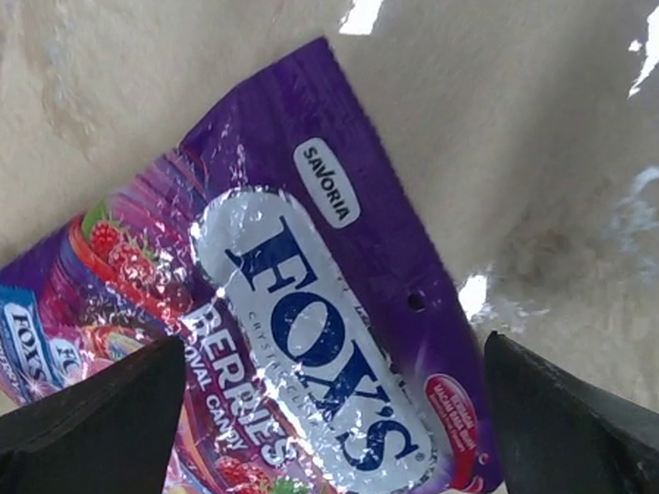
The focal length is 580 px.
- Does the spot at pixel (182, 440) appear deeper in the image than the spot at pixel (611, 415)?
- Yep.
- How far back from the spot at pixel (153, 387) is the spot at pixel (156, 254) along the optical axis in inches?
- The camera's distance to the spot at pixel (156, 254) is greater than its distance to the spot at pixel (153, 387) by 1.1 inches.
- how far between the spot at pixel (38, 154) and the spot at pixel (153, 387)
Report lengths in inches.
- From the spot at pixel (38, 154) to the spot at pixel (153, 387) it is 3.8 inches.
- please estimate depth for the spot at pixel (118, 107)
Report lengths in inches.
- The range from the camera to the spot at pixel (118, 107) is 6.5 inches.
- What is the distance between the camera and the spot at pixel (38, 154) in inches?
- The camera is separated from the spot at pixel (38, 154) by 7.1 inches.
